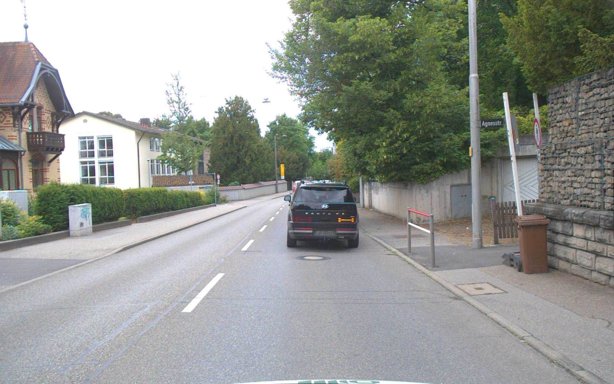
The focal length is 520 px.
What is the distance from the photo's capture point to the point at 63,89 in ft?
118

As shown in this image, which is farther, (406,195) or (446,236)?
(406,195)

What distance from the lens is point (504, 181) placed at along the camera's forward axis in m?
20.4

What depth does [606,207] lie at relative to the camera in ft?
24.8

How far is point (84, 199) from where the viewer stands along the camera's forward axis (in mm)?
19659

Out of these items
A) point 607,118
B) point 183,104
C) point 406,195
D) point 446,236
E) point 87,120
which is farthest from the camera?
point 183,104

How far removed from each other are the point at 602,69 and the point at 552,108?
1.54 m

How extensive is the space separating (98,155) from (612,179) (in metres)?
60.5

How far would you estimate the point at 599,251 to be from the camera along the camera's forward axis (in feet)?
24.2

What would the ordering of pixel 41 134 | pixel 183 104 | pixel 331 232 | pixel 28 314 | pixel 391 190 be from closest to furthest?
1. pixel 28 314
2. pixel 331 232
3. pixel 391 190
4. pixel 41 134
5. pixel 183 104

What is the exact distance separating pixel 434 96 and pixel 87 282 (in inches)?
507

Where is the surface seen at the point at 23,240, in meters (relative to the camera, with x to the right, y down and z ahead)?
(-8.63, 1.48, 15.43)

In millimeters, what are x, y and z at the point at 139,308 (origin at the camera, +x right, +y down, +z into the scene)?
(-2288, 1516, 6863)

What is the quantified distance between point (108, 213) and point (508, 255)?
57.9 ft

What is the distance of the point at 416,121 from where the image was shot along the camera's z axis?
18960mm

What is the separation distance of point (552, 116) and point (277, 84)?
14.2 metres

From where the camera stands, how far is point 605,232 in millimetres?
7281

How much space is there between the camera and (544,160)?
936 cm

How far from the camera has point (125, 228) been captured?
23.2 m

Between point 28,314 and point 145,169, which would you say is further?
point 145,169

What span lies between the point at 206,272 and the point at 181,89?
57.1 m

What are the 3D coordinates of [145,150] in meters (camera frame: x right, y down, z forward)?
(-20.15, -4.45, 62.64)
